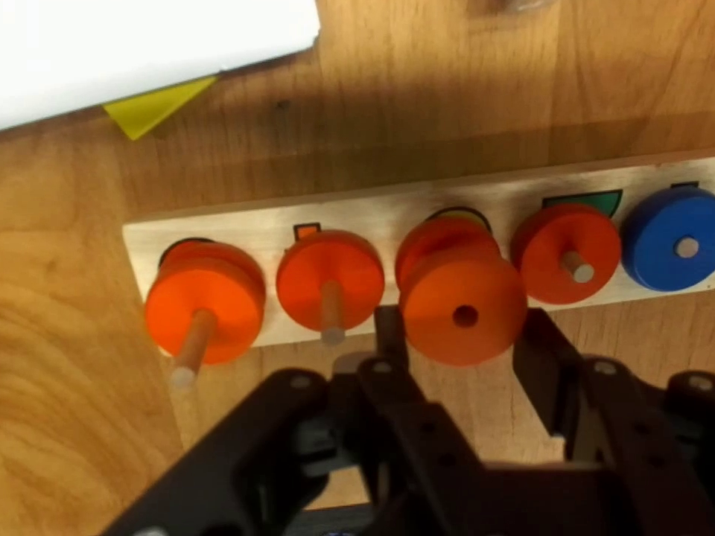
Operator: If you measured straight from the orange token at pixel [438, 319] to point [687, 98] with a ruler, what would you get, in meters?
Robot: 0.117 m
Operator: I want to know how far the blue disc at pixel [658, 230] is from the camera. I need it in meters.
Robot: 0.180 m
Operator: Give an estimate of the distance between the red disc at pixel [550, 249] and the wooden peg holder at pixel [372, 211]. I need it in meters.
Robot: 0.060 m
